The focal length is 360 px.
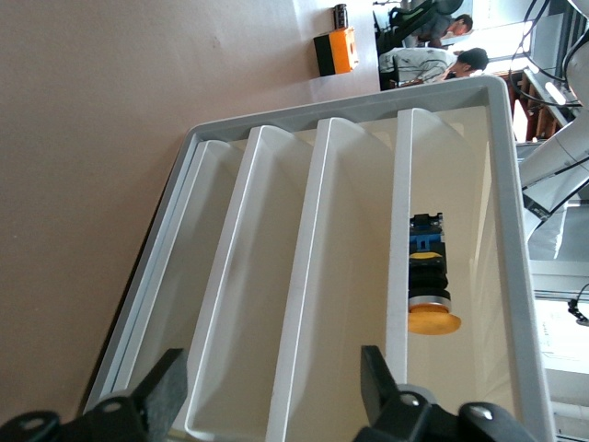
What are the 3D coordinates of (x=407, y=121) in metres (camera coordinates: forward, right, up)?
(0.274, 0.085, 0.080)

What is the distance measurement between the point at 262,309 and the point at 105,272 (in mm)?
128

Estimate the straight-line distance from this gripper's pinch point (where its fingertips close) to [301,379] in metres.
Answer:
0.077

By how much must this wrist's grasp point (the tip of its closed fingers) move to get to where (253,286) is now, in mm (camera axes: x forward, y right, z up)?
(117, -24, 14)

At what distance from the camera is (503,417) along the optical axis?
3.85 inches

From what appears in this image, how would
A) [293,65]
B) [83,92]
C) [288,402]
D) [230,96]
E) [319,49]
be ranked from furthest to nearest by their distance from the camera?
[319,49], [293,65], [230,96], [83,92], [288,402]

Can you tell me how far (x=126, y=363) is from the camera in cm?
27.3

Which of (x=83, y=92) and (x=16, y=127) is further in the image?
(x=83, y=92)

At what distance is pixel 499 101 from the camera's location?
25.2 centimetres

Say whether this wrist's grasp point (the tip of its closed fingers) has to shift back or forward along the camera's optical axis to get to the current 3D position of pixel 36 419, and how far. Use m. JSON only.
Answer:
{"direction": "back", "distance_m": 0.064}

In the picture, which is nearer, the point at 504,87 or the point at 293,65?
the point at 504,87

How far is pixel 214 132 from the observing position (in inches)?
13.94

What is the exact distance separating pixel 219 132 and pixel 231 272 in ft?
0.494

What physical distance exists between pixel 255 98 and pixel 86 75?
263mm

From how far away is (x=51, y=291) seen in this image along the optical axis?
241 millimetres

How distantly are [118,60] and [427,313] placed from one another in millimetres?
307

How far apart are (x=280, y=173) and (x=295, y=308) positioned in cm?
13.8

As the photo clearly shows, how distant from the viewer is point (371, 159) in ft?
1.052

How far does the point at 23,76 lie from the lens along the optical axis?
22.6 cm

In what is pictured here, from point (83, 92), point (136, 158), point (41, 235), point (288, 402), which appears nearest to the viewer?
point (288, 402)

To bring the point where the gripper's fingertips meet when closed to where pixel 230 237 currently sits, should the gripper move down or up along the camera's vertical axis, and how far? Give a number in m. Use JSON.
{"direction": "up", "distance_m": 0.053}

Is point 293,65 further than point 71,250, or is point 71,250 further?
point 293,65

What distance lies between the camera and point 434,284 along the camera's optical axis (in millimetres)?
235

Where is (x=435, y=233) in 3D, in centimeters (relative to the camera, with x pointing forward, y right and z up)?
(24.5, 9.5, -0.6)

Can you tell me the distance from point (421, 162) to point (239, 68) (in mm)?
283

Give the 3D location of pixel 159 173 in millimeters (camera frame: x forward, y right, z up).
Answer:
(334, -129, 48)

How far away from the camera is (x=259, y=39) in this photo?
1.682 ft
